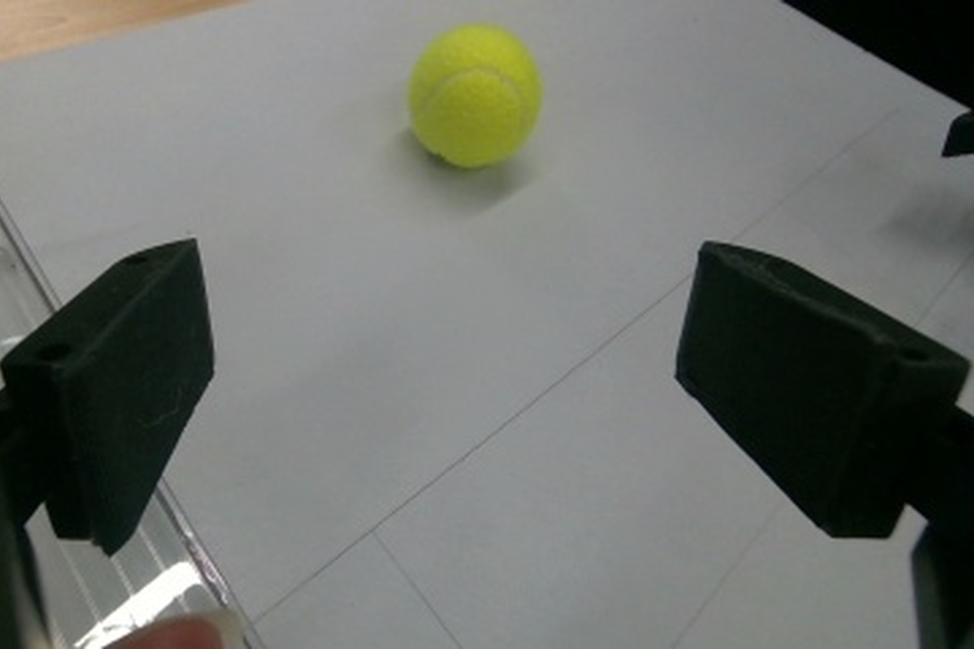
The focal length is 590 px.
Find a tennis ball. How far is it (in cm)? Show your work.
Pixel: (474, 85)
Edges: (409, 95), (539, 95)
Span in pixels = 539 - 409 = 130 px
Actual span ≈ 6.1 cm
Distance = focal length × actual span / span in pixels = 590 × 6.1 / 130 = 27.7 cm
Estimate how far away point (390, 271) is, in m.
0.262
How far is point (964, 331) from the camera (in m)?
0.309
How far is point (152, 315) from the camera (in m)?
0.082
